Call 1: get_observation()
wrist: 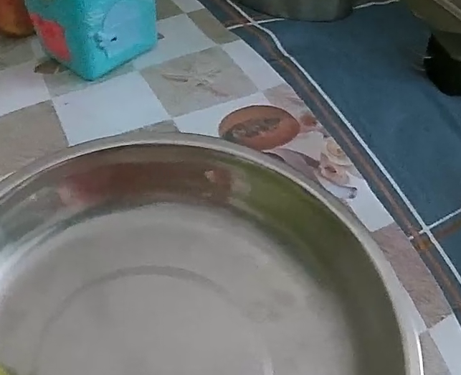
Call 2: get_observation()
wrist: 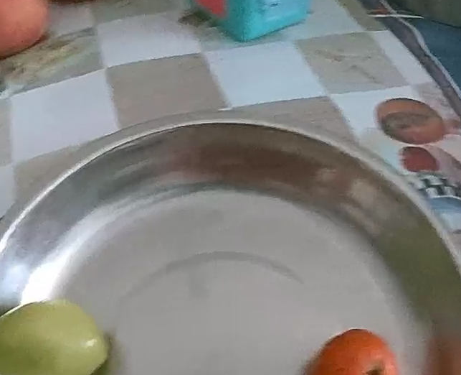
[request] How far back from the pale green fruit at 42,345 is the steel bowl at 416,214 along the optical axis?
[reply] 4.6 cm.
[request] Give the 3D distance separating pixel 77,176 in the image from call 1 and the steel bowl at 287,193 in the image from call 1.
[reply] 10.7 cm.
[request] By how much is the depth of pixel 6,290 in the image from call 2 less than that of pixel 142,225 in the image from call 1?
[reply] 5.3 cm.
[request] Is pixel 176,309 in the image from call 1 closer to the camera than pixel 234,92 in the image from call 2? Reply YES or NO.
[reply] YES.
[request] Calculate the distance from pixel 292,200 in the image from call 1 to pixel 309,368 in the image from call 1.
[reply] 8.1 cm.
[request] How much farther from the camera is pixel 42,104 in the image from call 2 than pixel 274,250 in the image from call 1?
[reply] 4.5 cm.
